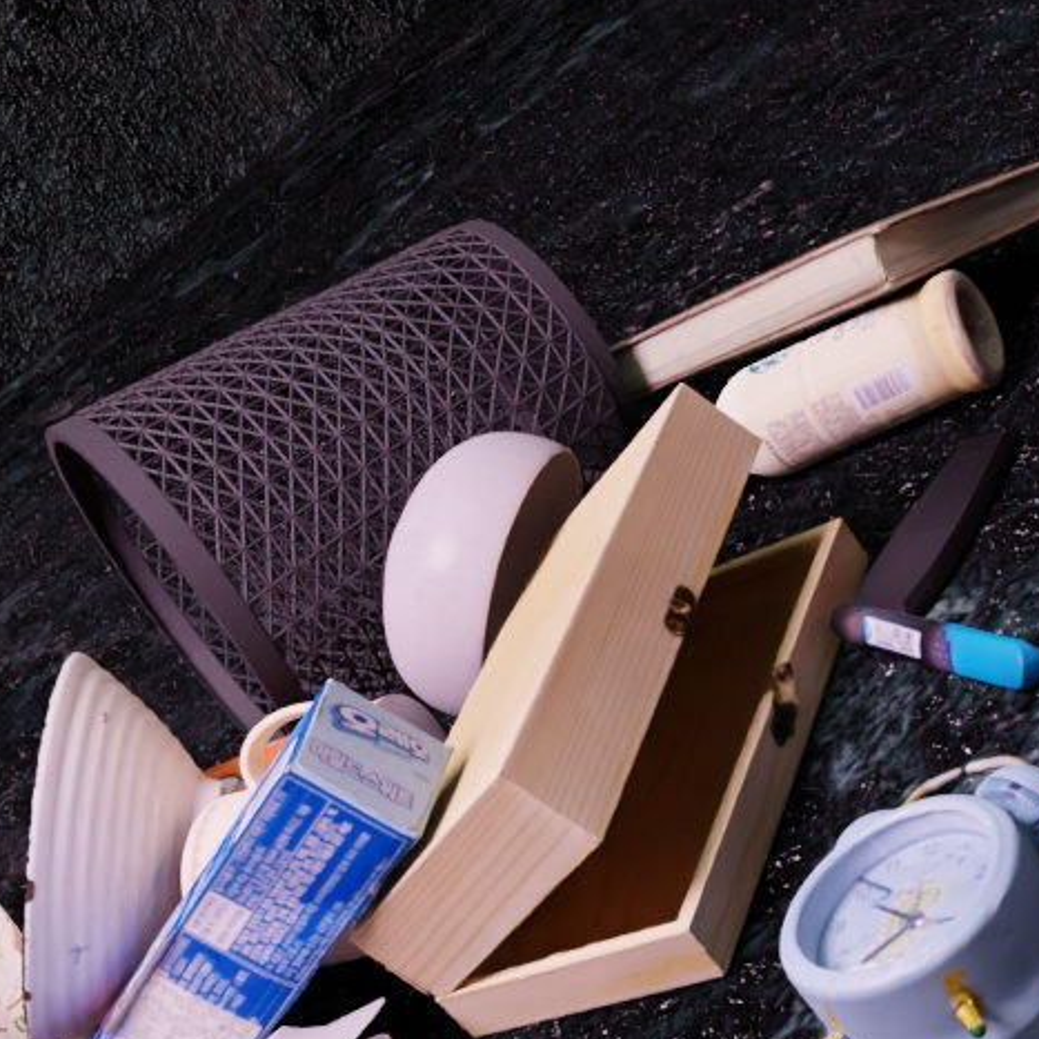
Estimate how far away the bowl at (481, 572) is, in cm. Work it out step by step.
Opposite edges: (561, 443), (416, 698)
Real size parallel to the image plane ≈ 13.6 cm
Size in the image = √((561 − 416)² + (698 − 443)²) = 293 px
Focal length ≈ 2040 px
Depth = focal length × real size / size in the image = 2040 × 13.6 / 293 = 94.7 cm
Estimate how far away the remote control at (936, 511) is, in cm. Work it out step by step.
Opposite edges: (1005, 430), (885, 610)
Real size parallel to the image plane ≈ 9.1 cm
Size in the image = √((1005 − 885)² + (610 − 430)²) = 216 px
Depth = focal length × real size / size in the image = 2040 × 9.1 / 216 = 85.9 cm
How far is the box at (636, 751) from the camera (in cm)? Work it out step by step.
Opposite edges: (756, 439), (472, 1035)
Real size parallel to the image plane ≈ 26.4 cm
Size in the image = √((756 − 472)² + (1035 − 439)²) = 660 px
Depth = focal length × real size / size in the image = 2040 × 26.4 / 660 = 81.6 cm
